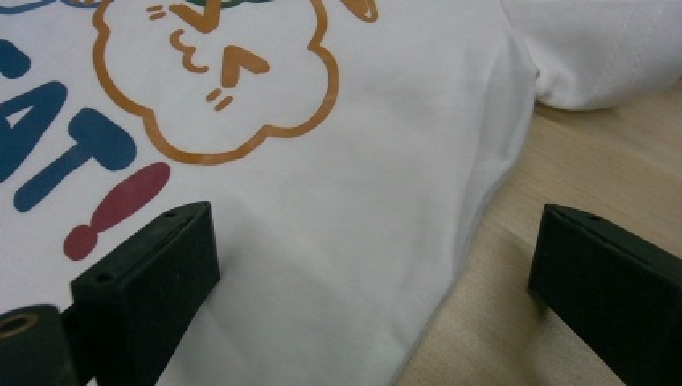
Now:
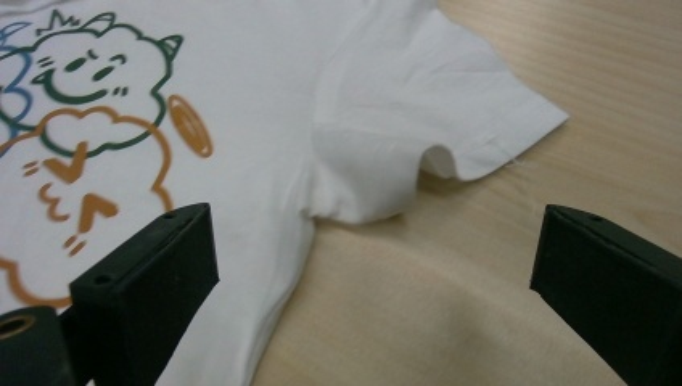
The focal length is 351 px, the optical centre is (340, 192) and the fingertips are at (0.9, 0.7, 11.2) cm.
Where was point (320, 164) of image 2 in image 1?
[525, 38]
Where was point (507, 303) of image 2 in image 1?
out of view
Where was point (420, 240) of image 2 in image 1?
[647, 140]
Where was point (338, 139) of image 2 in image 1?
[557, 7]
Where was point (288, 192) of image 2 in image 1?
[492, 62]
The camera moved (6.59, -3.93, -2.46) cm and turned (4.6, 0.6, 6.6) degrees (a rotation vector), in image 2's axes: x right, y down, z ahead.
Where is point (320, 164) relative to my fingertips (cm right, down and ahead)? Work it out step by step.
Same point in image 1: (525, 38)
Lens distortion: small
Corrected for the turn = (525, 38) rotated by (-4.6, -0.6, -6.6) degrees = (498, 52)
Shift in x = 498 - 320 = 178 px
Pixels from centre = 498 - 340 = 158 px
Depth = (focal length × move right - pixels from centre × move ahead) / shift = (351 × 6.59 - 158 × (-2.46)) / 178 = (2313.09 - (-388.68)) / 178 = 2701.77 / 178 = 15.2 cm
Right of the camera = (x - centre x) × depth / focal length = (320 - 340) × 15.2 / 351 = -0.9 cm
Down from the camera = (y - centre y) × depth / focal length = (164 - 192) × 15.2 / 351 = -1.2 cm
From the fingertips = (right, down, depth) - fingertips = (-0.9, -1.2, 15.2) - (0.9, 0.7, 11.2) = (-1.8, -1.9, 4.0) cm
Between the fingers? no
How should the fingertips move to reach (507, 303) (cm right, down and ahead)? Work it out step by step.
Same point in image 1: out of view, so can't triangulate
Estimated depth ≈ 13.0 cm
Right of the camera = (x - centre x) × depth / focal length = (507 - 340) × 13.0 / 351 = 6.2 cm
Down from the camera = (y - centre y) × depth / focal length = (303 - 192) × 13.0 / 351 = 4.1 cm
From the fingertips = (right, down, depth) - fingertips = (6.2, 4.1, 13.0) - (0.9, 0.7, 11.2) = (5.3, 3.4, 1.8) cm
Between the fingers? no
